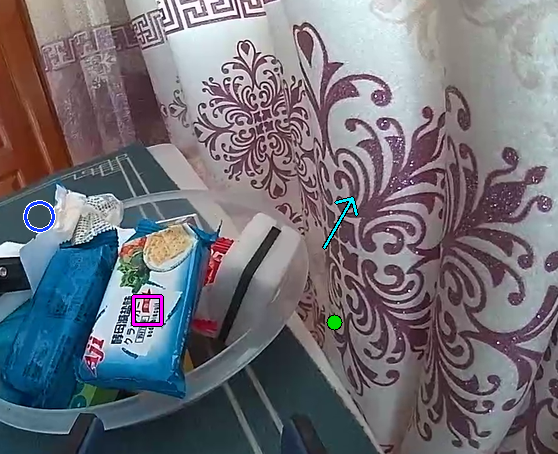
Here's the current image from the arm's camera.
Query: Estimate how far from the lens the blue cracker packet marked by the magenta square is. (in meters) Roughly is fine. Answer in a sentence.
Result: Seen from the camera, the blue cracker packet marked by the magenta square lies at a depth of 0.16 m.
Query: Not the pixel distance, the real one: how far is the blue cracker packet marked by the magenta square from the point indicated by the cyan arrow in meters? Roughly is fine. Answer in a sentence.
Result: distance from the blue cracker packet marked by the magenta square to the point indicated by the cyan arrow is roughly 0.09 m
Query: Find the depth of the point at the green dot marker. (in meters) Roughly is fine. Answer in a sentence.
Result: From the lens, the point at the green dot marker is about 0.18 m away.
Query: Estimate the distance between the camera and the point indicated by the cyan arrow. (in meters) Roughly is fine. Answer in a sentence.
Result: Seen from the camera, the point indicated by the cyan arrow lies at a depth of 0.13 m.
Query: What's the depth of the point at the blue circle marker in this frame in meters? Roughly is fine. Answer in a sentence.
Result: The camera sees the point at the blue circle marker at a depth of 0.43 m.
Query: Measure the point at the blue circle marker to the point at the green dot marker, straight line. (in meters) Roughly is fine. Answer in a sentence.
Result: Going straight from the point at the blue circle marker to the point at the green dot marker covers 0.40 m.
